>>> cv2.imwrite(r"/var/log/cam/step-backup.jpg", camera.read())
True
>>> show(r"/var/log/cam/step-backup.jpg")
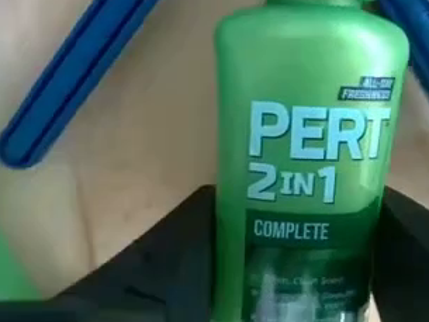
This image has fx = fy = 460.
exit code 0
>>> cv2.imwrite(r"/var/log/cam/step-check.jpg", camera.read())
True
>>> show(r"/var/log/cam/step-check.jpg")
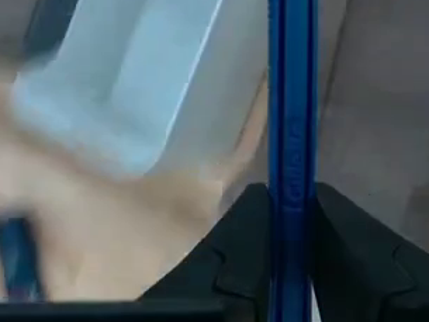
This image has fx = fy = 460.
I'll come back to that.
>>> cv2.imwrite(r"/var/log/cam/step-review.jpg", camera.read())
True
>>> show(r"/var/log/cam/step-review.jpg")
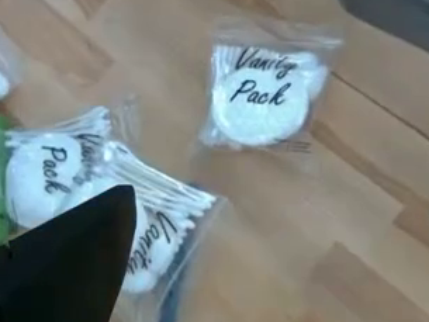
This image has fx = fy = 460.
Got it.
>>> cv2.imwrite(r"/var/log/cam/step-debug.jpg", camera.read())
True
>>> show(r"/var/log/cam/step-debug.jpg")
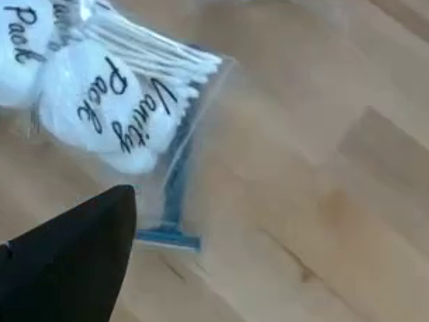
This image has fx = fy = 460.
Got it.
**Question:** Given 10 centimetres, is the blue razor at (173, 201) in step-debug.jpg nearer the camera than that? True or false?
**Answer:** False.

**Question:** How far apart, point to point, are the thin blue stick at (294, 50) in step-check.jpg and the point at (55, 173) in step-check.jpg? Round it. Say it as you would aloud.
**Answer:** Thirty-five centimetres.

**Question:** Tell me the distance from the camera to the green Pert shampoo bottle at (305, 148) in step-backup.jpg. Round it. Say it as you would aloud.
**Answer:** Eight centimetres.

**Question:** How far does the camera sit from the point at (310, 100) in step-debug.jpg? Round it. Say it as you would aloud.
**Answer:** Twenty-four centimetres.

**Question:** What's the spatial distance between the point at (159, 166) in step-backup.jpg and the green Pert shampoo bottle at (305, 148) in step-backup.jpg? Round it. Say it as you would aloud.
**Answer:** Five centimetres.

